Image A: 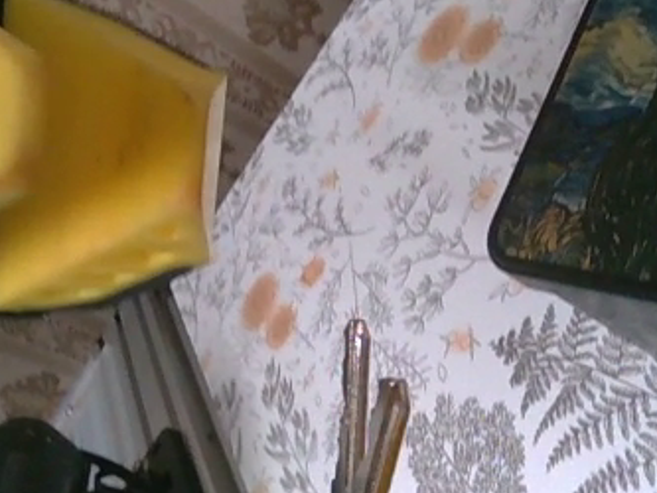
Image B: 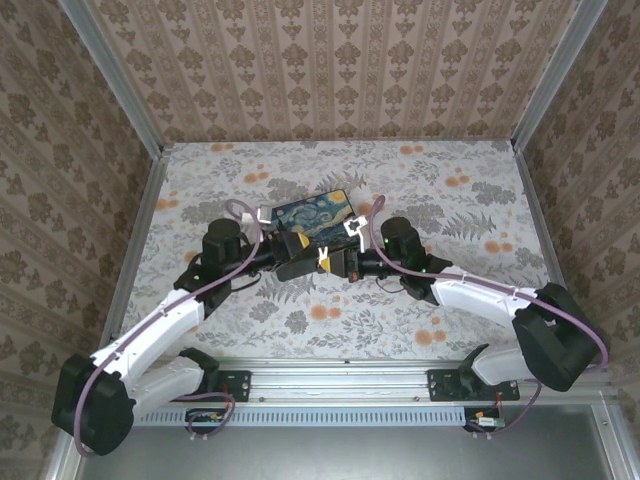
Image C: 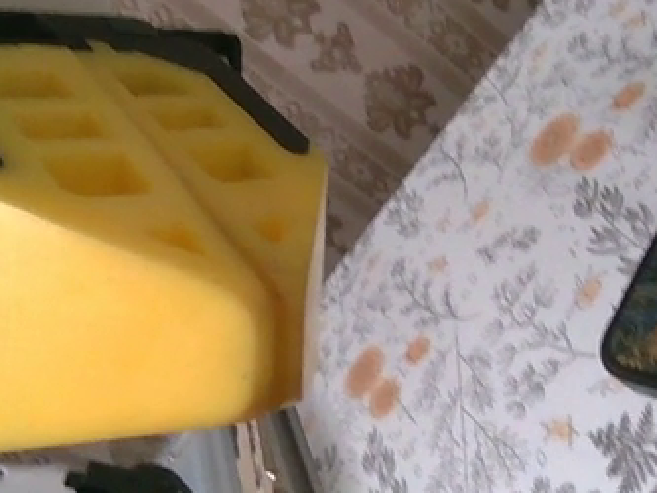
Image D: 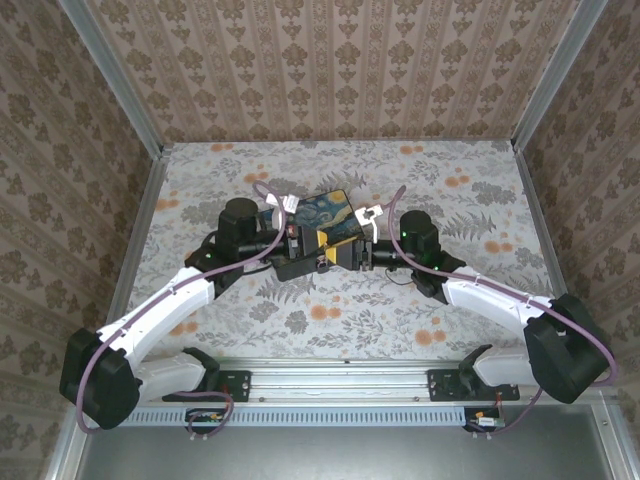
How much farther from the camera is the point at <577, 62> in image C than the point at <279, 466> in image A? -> 119mm
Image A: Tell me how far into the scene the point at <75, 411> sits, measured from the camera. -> 689mm
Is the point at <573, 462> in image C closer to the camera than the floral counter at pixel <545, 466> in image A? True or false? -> false
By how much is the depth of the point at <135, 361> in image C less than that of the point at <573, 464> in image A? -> 192mm
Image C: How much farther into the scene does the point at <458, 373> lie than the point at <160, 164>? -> 362mm
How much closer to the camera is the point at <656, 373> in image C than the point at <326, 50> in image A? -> 358mm
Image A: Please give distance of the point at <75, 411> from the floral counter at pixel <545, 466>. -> 515mm
